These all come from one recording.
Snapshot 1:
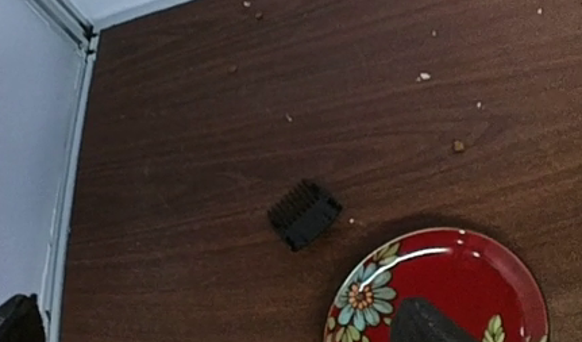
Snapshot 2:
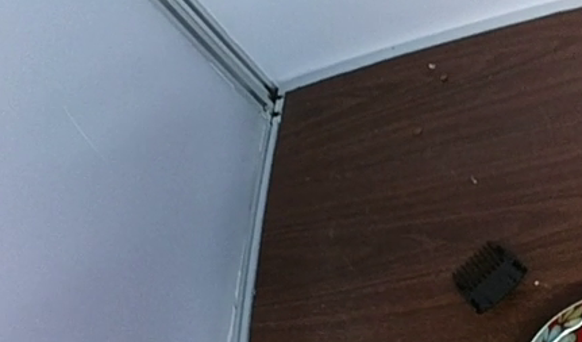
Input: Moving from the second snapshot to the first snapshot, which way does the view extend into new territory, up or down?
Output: down
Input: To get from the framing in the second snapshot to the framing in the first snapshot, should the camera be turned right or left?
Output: right
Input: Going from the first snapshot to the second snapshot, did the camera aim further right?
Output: no
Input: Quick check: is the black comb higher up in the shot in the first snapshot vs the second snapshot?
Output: yes
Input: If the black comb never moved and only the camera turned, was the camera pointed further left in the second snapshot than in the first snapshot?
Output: yes
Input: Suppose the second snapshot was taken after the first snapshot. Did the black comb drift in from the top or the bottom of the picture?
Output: the top
